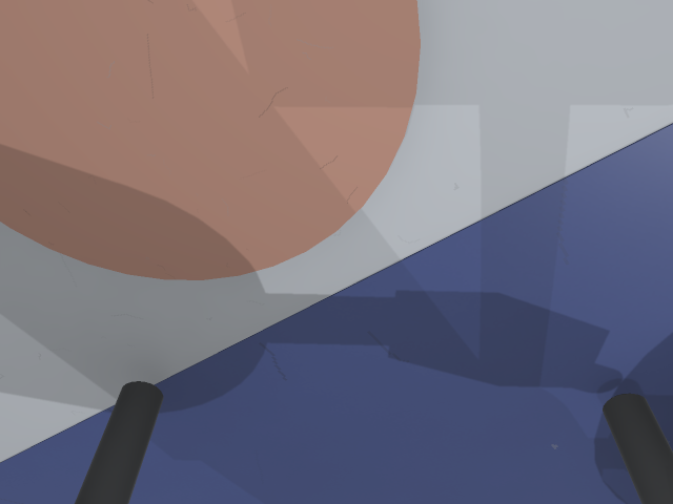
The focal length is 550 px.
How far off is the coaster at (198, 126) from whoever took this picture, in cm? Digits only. 9.3
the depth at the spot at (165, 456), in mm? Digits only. 164
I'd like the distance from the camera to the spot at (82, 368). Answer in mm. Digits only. 140
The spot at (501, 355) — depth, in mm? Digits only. 132
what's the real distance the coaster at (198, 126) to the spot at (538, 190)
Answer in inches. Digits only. 2.5
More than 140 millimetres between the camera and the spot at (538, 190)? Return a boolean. False
